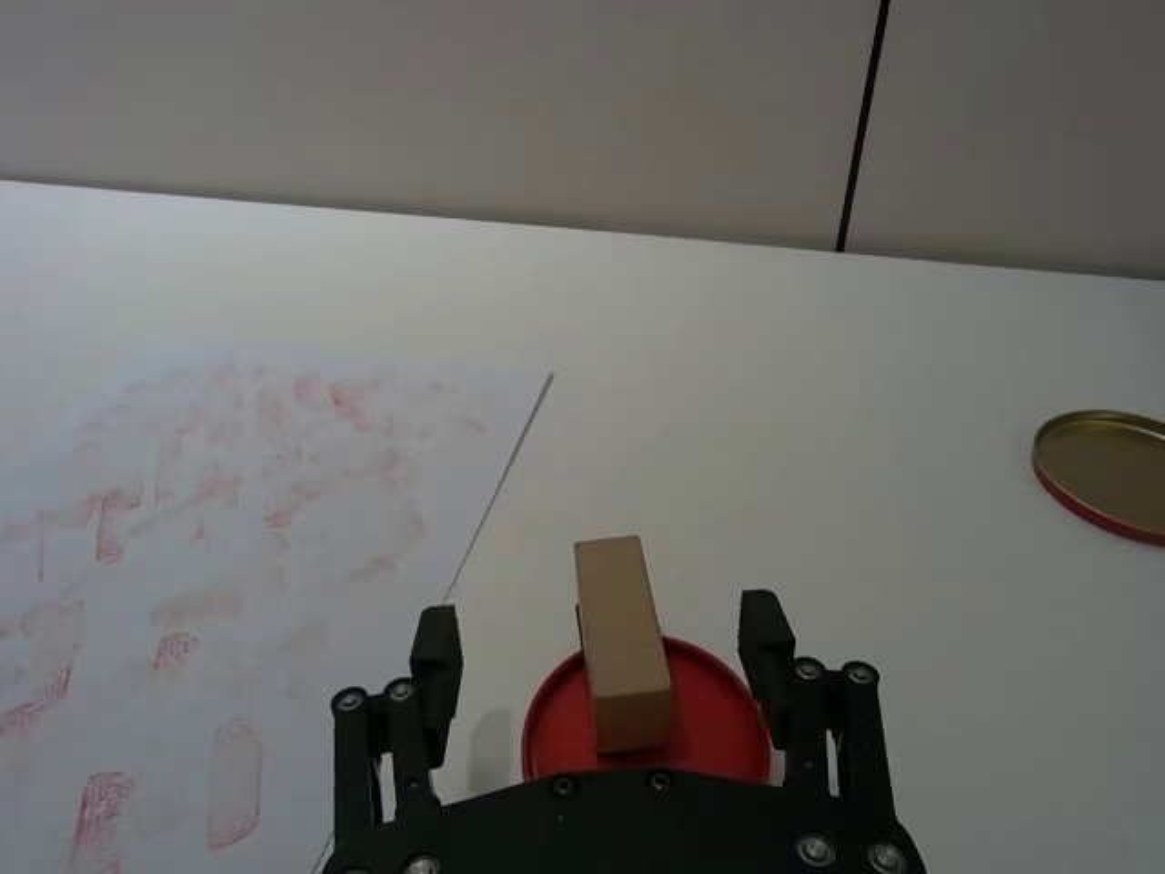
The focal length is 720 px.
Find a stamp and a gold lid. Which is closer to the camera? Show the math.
Stamp: at (616, 640), depth ≈ 17.5 cm
Gold lid: at (1104, 472), depth ≈ 26.8 cm
Compare the depths: 17.5 < 26.8
Closer: stamp
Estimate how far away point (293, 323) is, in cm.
37.7
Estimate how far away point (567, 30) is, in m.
0.377
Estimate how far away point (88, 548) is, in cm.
26.2
